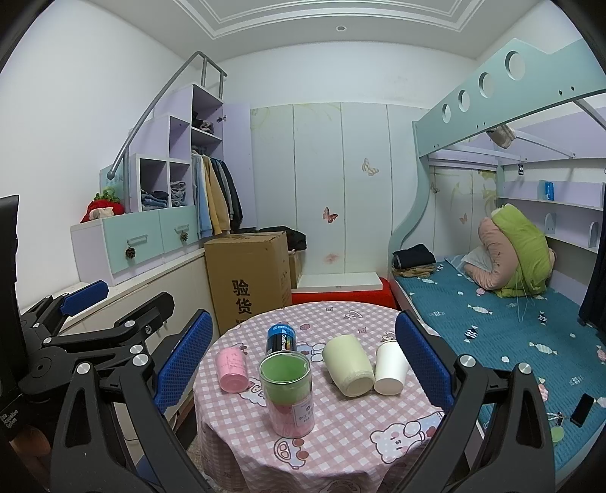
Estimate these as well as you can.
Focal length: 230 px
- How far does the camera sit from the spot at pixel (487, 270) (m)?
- approximately 1.21 m
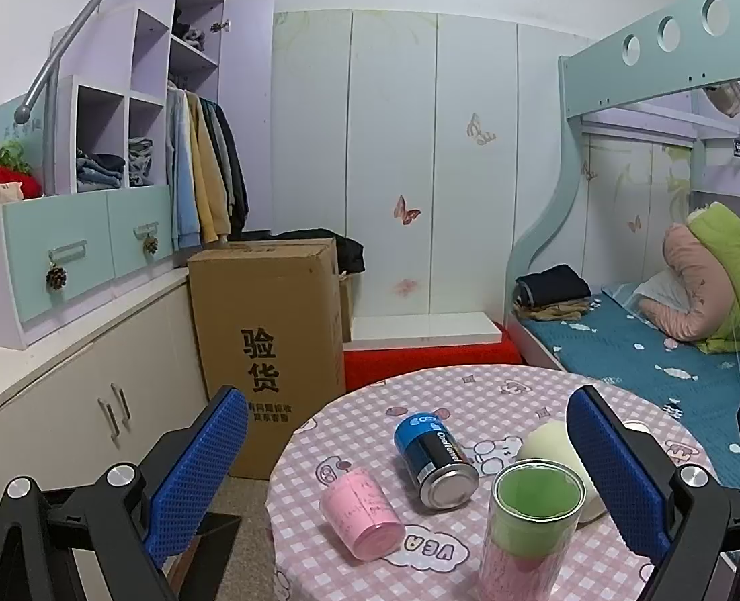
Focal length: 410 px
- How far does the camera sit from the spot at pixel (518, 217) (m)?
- approximately 1.84 m
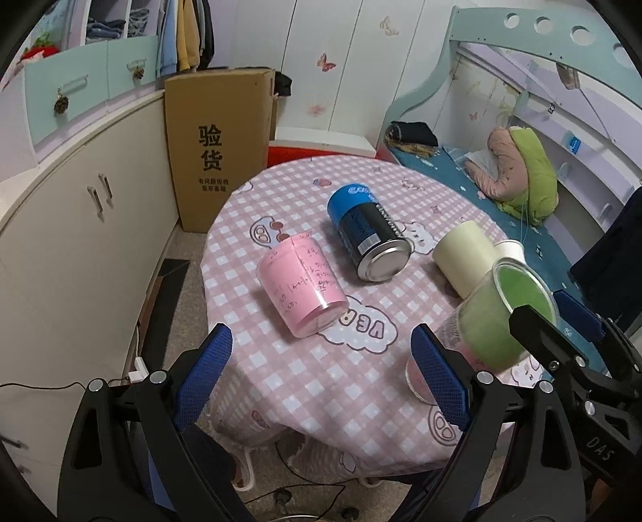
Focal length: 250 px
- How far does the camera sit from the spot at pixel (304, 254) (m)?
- approximately 0.20 m
